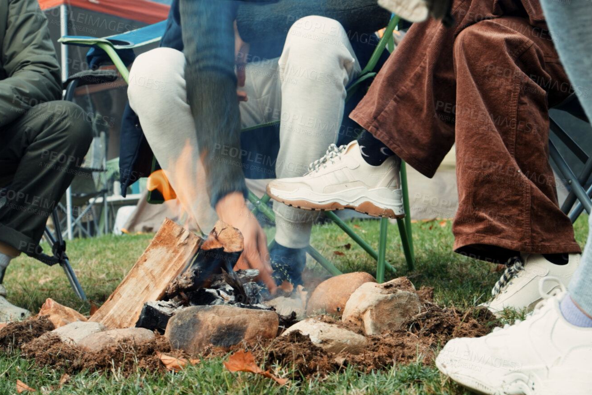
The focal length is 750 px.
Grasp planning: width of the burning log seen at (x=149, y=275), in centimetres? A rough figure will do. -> I'd estimate 8 centimetres.
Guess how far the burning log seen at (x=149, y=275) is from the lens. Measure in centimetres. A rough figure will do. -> Roughly 150 centimetres.
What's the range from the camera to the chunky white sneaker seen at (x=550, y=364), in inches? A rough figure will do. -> Around 36 inches.
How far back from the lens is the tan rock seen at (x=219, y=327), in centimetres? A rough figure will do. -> It's roughly 121 centimetres from the lens.
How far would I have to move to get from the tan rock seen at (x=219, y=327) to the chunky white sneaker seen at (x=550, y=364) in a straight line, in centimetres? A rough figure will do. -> Around 52 centimetres, point to point.
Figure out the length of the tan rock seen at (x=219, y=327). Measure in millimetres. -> Probably 183 millimetres.
